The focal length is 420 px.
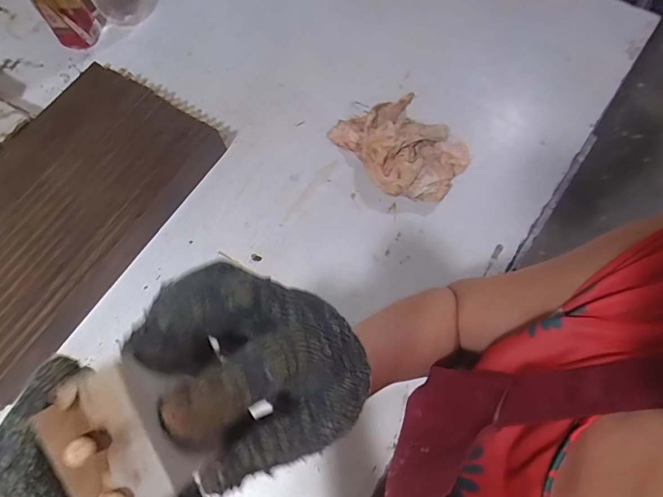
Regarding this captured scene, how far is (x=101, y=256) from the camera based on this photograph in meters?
0.564

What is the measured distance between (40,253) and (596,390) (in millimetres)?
635

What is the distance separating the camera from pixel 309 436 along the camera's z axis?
19.4 centimetres

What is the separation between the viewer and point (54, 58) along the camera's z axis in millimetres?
767

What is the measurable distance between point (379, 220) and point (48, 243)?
0.459 metres

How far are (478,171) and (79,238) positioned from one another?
58.6 cm

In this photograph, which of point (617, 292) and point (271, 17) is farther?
point (271, 17)

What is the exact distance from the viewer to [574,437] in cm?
20.7

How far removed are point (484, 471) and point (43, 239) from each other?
1.946ft

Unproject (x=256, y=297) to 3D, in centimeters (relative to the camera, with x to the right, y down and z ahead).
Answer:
(-3.4, 2.2, 18.6)

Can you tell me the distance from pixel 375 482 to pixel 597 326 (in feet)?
1.221

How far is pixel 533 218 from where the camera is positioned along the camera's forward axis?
61.8 centimetres

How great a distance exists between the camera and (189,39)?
30.12 inches

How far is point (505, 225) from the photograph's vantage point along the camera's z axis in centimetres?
61.4

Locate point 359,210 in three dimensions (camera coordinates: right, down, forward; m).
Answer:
(0.042, -0.058, 0.631)

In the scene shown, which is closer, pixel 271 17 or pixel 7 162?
pixel 7 162

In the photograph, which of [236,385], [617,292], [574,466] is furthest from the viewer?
[617,292]

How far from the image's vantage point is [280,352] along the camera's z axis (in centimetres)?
17.4

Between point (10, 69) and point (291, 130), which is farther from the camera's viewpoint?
point (10, 69)

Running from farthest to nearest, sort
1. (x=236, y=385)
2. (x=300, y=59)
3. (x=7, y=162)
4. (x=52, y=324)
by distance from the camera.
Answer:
(x=300, y=59) > (x=7, y=162) > (x=52, y=324) > (x=236, y=385)

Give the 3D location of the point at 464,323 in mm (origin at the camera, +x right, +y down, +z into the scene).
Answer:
(118, 66, 370)

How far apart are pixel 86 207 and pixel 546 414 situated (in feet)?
1.930

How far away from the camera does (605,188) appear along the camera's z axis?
1.653 meters
